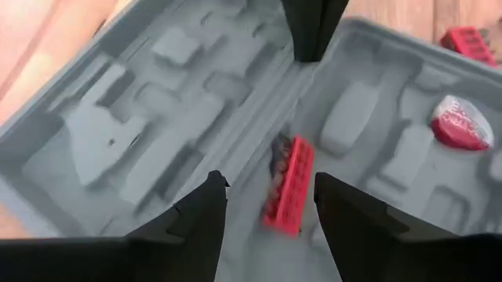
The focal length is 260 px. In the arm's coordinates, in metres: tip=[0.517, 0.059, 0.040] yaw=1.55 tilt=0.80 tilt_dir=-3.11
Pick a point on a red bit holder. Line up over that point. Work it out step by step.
Red bit holder: at (289, 185)
Going straight down, the gripper lands at: (272, 199)
Offset right in the picture ≈ 0.009 m
Offset up in the picture ≈ 0.006 m
Picture right, in the arm's axes = (cos(yaw), sin(yaw)) = (cos(1.55), sin(1.55)) = (0.021, 1.000)
Picture up, in the arm's axes = (-sin(yaw), cos(yaw)) = (-1.000, 0.021)
Move = offset right × picture right + offset up × picture up = 0.009 × (0.021, 1.000) + 0.006 × (-1.000, 0.021) = (-0.006, 0.009) m
New position = tip + move = (0.517, 0.059) + (-0.006, 0.009) = (0.511, 0.068) m
Length of the move = √((-0.006)² + 0.009²) = 0.011 m
Lined up already (within 0.02 m)? 0.011 < 0.02, so yes
